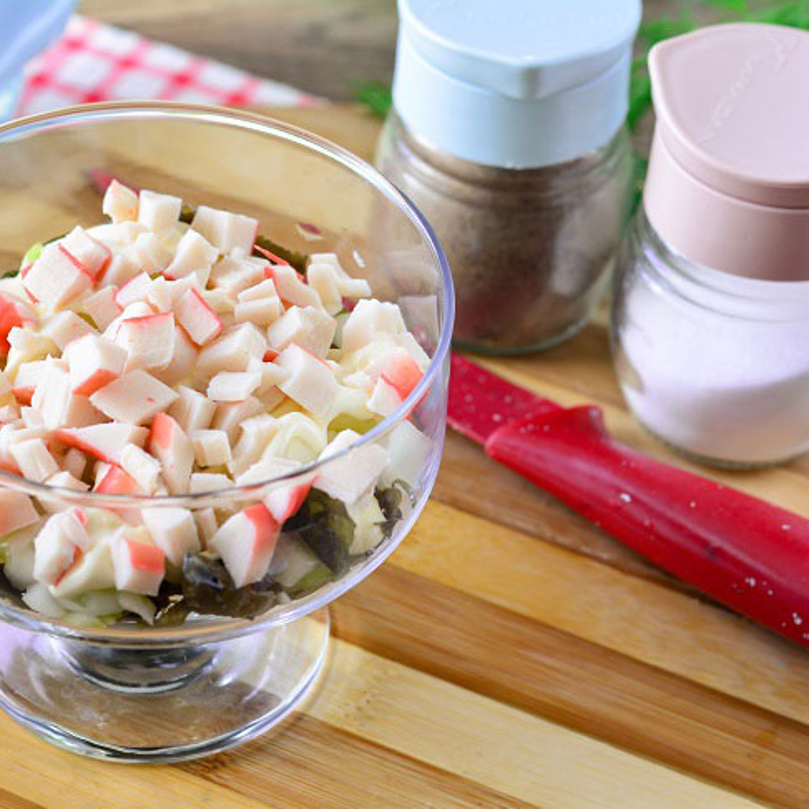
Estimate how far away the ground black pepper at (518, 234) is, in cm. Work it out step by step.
Edge pixels: (375, 164), (632, 164)
Physical size ≈ 5.0 cm
Apparent size = 632 - 375 = 257 px
Focal length ≈ 2620 px
Distance = focal length · physical size / apparent size = 2620 · 5.0 / 257 = 51.0 cm
